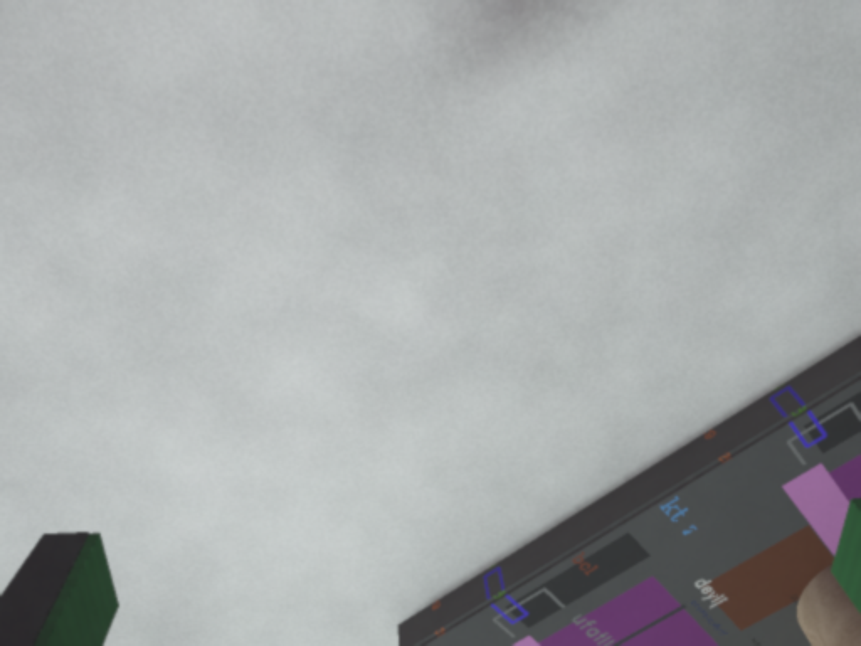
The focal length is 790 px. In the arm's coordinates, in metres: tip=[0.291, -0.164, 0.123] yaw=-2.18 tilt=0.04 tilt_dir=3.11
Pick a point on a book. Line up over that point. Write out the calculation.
Book: at (685, 537)
Going straight down, the gripper lands at: (445, 349)
Offset right in the image ≈ 0.054 m
Offset up in the image ≈ -0.048 m
Image right, in the arm's axes = (cos(yaw), sin(yaw)) = (cos(-2.18), sin(-2.18)) = (-0.572, -0.820)
Image up, in the arm's axes = (-sin(yaw), cos(yaw)) = (0.820, -0.572)
Move = offset right × image right + offset up × image up = 0.054 × (-0.572, -0.820) + (-0.048) × (0.820, -0.572) = (-0.070, -0.017) m
New position = tip + move = (0.291, -0.164) + (-0.070, -0.017) = (0.221, -0.181) m
Distance to move = √((-0.070)² + (-0.017)²) = 0.072 m
Lined up before the move (within 0.02 m)? 0.072 ≥ 0.02, so no
